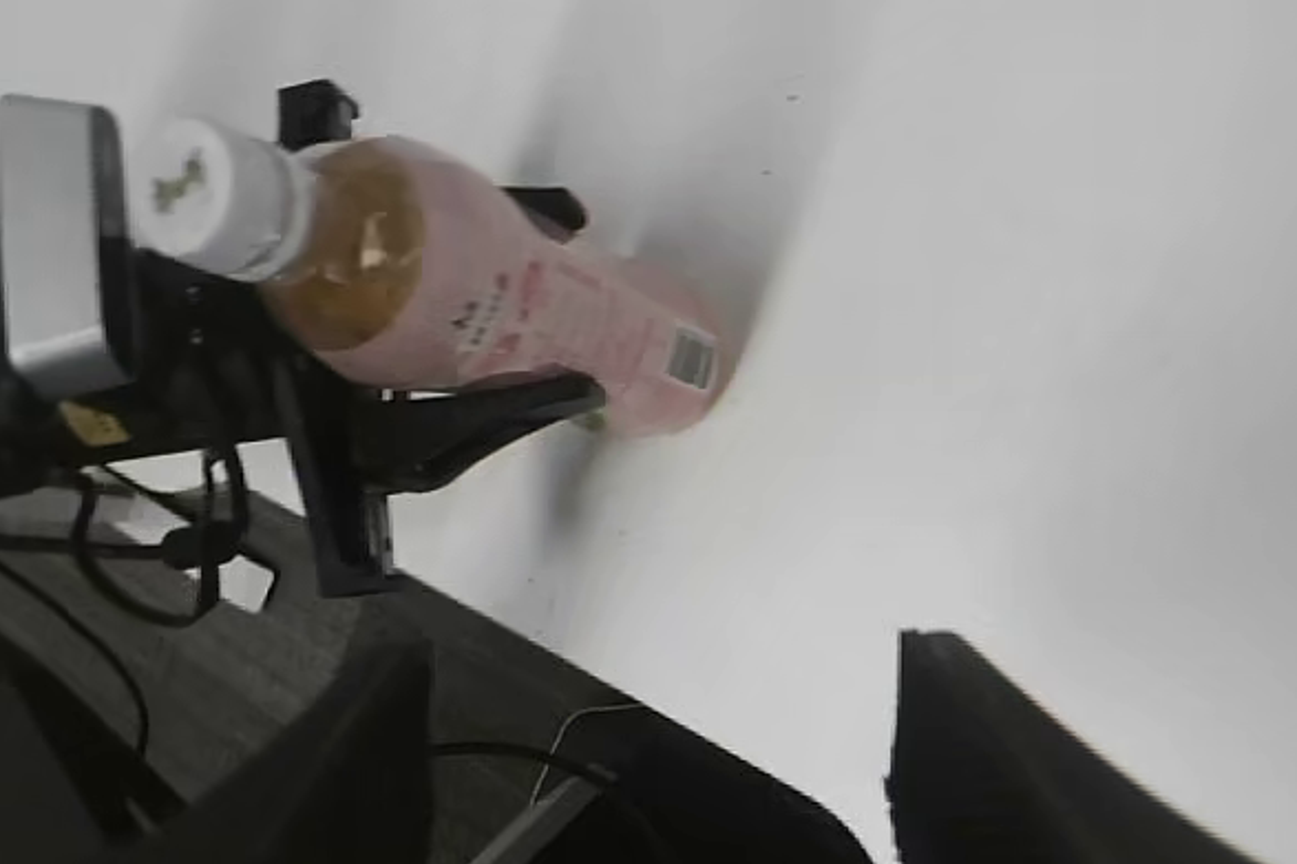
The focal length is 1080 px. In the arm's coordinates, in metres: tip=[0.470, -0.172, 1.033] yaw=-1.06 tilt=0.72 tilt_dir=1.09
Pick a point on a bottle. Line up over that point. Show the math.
Bottle: pixel (396, 264)
Where the gripper would land: (988, 678)
Gap right in the image ≈ -0.087 m
Gap up in the image ≈ 0.088 m
Image right, in the arm's axes = (cos(yaw), sin(yaw)) = (cos(-1.06), sin(-1.06)) = (0.489, -0.872)
Image up, in the arm's axes = (-sin(yaw), cos(yaw)) = (0.872, 0.489)
Move = gap right · image right + gap up · image up = -0.087 · (0.489, -0.872) + 0.088 · (0.872, 0.489) = (0.034, 0.119) m
New position = tip + move = (0.470, -0.172) + (0.034, 0.119) = (0.504, -0.053) m
Length of the move = √(0.034² + 0.119²) = 0.124 m
Lined up before the move (within 0.02 m)? 0.124 ≥ 0.02, so no
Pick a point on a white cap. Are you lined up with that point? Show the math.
White cap: pixel (224, 208)
Where the gripper would land: (988, 678)
Gap right in the image ≈ -0.095 m
Gap up in the image ≈ 0.086 m
Image right, in the arm's axes = (cos(yaw), sin(yaw)) = (cos(-1.06), sin(-1.06)) = (0.489, -0.872)
Image up, in the arm's axes = (-sin(yaw), cos(yaw)) = (0.872, 0.489)
Move = gap right · image right + gap up · image up = -0.095 · (0.489, -0.872) + 0.086 · (0.872, 0.489) = (0.029, 0.125) m
New position = tip + move = (0.470, -0.172) + (0.029, 0.125) = (0.499, -0.047) m
Length of the move = √(0.029² + 0.125²) = 0.128 m
Lined up (within 0.02 m)? 0.128 ≥ 0.02, so no
